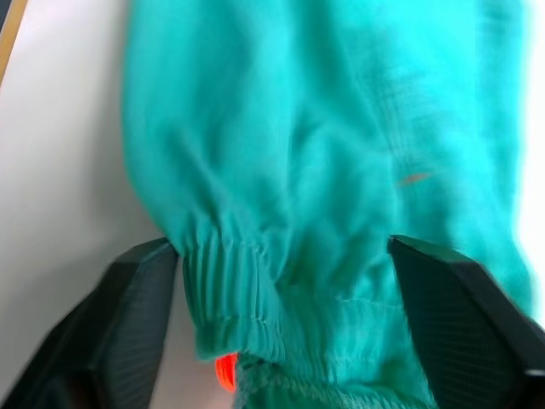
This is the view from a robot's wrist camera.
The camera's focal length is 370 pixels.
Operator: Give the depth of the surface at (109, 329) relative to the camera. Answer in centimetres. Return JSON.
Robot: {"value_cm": 6.0}
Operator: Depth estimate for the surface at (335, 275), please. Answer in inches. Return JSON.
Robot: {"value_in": 4.4}
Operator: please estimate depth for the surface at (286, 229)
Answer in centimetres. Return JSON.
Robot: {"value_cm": 10.9}
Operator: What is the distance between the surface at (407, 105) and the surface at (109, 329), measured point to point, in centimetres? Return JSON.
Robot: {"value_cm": 13.3}
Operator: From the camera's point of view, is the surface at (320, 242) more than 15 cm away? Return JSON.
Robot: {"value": false}
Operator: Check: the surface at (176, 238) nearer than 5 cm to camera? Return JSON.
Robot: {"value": false}
